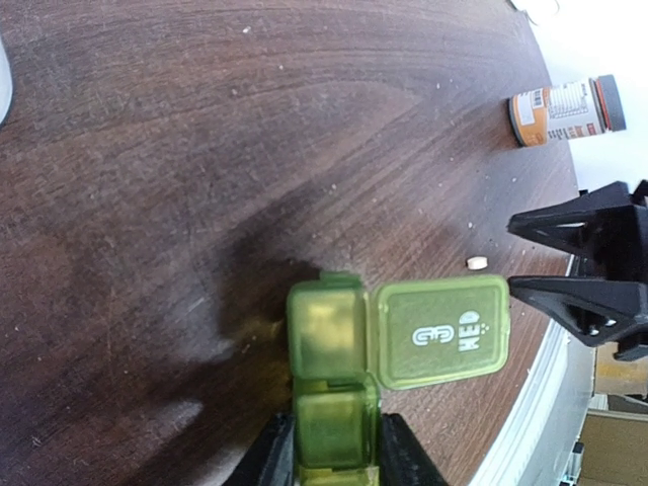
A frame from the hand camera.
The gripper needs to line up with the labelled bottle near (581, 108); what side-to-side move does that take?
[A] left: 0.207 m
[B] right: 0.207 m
[B] right: 0.207 m
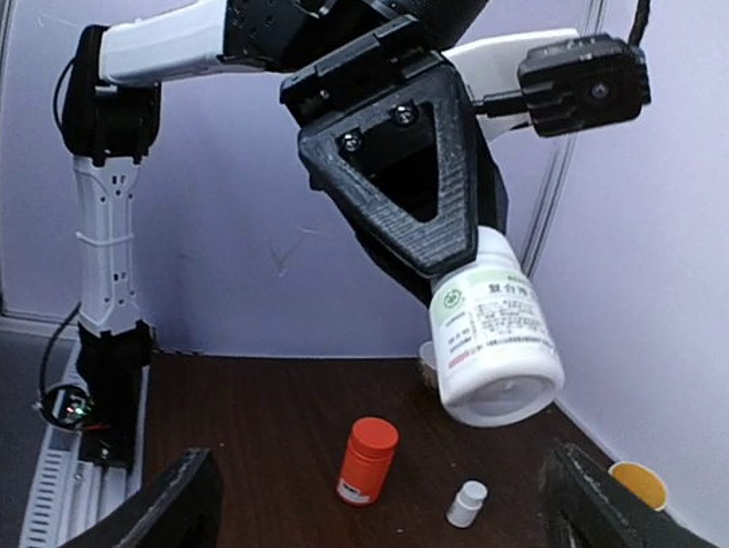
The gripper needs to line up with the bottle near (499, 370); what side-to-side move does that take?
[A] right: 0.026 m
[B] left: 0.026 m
[A] right: 0.026 m
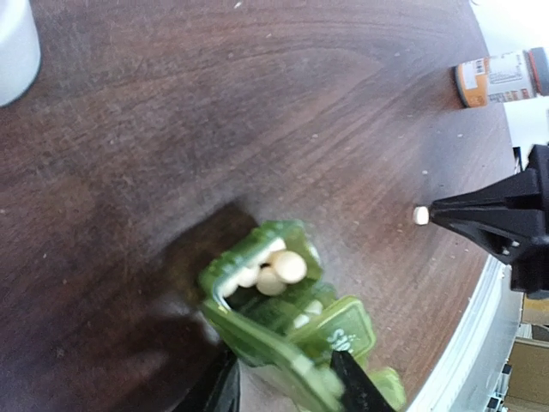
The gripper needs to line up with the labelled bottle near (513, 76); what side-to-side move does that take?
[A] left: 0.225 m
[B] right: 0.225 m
[B] right: 0.225 m
